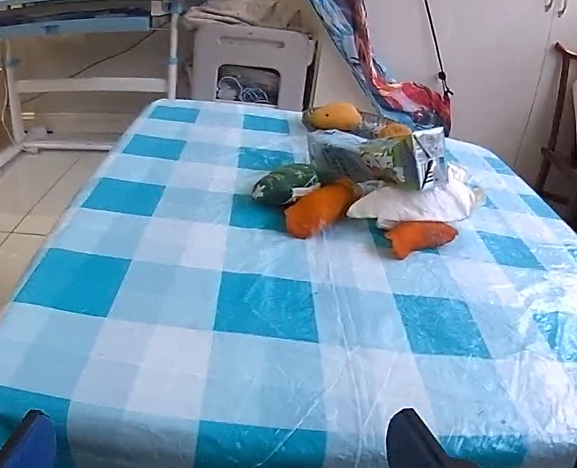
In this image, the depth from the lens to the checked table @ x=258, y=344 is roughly 21.4 cm.
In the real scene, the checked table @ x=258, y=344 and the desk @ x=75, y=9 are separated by 124.1 cm, point to point.
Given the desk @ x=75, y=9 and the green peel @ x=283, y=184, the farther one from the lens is the desk.
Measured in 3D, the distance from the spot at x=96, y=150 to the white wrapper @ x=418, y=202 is 138.3 cm.
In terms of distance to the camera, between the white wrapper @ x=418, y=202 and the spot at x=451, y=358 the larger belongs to the white wrapper @ x=418, y=202.
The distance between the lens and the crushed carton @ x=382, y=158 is 32.5 cm.
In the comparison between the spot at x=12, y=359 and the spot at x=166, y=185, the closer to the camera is the spot at x=12, y=359.
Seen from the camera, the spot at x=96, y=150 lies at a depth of 145.8 cm.
